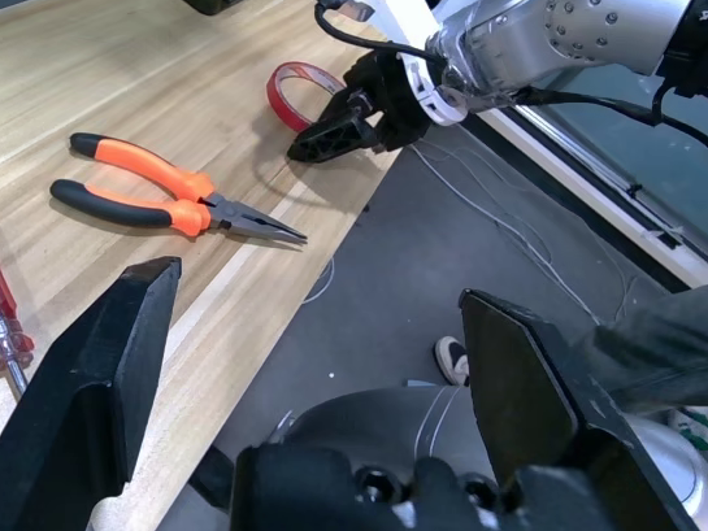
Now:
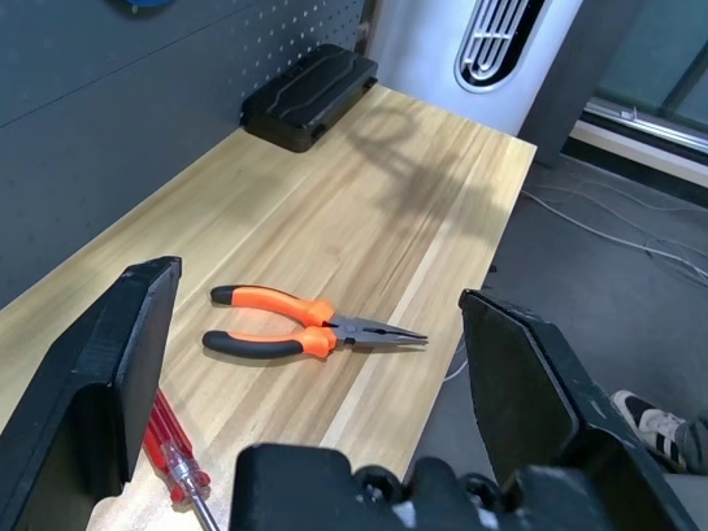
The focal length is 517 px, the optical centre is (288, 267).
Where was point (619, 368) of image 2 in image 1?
[450, 318]
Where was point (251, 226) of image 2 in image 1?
[134, 78]
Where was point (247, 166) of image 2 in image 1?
[141, 9]
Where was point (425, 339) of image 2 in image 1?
[304, 239]
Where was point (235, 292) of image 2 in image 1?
[102, 144]
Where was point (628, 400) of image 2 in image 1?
[451, 346]
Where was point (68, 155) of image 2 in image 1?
out of view
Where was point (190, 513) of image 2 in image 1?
[2, 380]
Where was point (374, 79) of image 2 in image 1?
out of view
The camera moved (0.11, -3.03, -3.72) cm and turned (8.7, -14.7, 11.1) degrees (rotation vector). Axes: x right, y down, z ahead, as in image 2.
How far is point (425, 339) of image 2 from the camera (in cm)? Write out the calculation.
Same point in image 1: (304, 239)
Lens distortion: small
Corrected for the turn = (304, 239) rotated by (-8.7, 14.7, -11.1) degrees = (442, 302)
Disparity in y = 302 − 339 = -37 px
Pixels from centre = 302 − 267 = 35 px
Depth = (focal length × move down − pixels from centre × move ahead) / disparity = (517 × (-3.03) − 35 × (-3.72)) / (-37) = (-1566.51 − (-130.2)) / (-37) = -1436.31 / (-37) = 38.8 cm
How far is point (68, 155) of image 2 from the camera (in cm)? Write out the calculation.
Same point in image 1: out of view, so can't triangulate
Depth ≈ 35.0 cm
